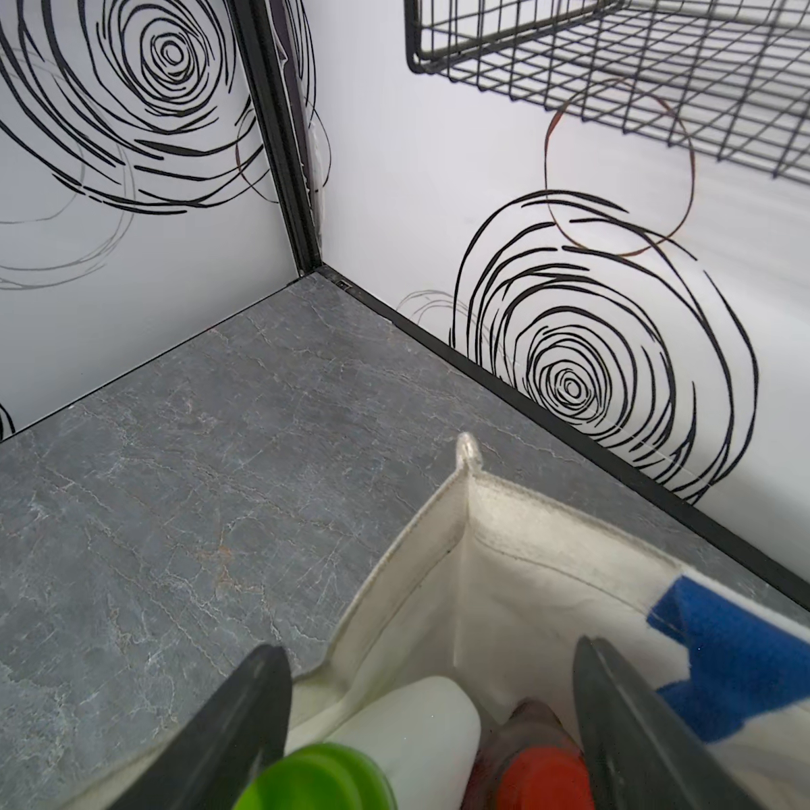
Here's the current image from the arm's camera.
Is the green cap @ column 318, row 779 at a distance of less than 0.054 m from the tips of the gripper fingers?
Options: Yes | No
Yes
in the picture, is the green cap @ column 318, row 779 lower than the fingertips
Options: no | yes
yes
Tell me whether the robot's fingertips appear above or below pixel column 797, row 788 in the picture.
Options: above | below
above
